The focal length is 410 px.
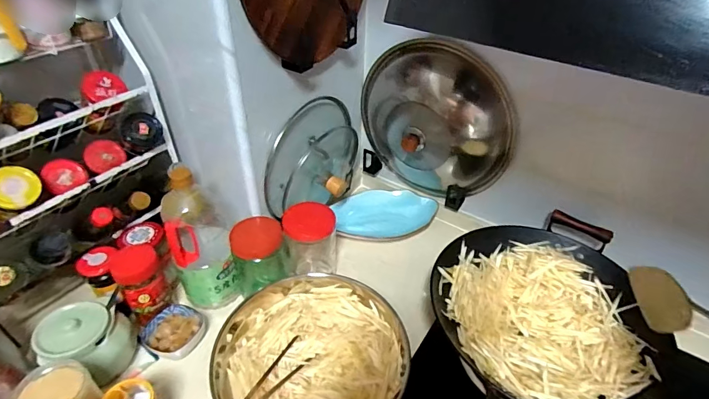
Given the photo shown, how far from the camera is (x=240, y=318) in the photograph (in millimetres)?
730

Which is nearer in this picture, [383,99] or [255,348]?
[255,348]

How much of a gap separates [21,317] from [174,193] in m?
0.39

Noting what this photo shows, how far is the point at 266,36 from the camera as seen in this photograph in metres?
0.62

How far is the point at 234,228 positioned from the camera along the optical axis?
747 mm

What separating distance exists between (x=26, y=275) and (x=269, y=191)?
436 mm

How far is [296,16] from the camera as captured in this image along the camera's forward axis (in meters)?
0.65

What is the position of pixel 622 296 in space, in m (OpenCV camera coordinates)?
(0.455, 0.165, 0.688)

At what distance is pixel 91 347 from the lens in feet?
2.08

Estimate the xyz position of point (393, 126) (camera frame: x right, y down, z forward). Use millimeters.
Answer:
(92, -174, 969)

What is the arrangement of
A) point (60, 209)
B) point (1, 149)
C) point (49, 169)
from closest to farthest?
point (1, 149) < point (49, 169) < point (60, 209)

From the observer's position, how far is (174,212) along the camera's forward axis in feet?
2.23

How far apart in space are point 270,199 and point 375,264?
30.1 cm

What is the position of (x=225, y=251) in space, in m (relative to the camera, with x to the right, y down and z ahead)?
(-0.236, 0.095, 0.751)

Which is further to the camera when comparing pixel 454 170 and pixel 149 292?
pixel 454 170

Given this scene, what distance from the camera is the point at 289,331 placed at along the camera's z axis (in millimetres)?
706

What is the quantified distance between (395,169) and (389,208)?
0.10 meters

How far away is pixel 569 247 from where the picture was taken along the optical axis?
748mm

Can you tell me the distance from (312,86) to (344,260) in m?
0.40

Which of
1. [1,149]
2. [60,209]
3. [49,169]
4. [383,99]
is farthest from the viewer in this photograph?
[383,99]

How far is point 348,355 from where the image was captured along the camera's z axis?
2.202ft

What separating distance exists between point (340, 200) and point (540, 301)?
473 millimetres
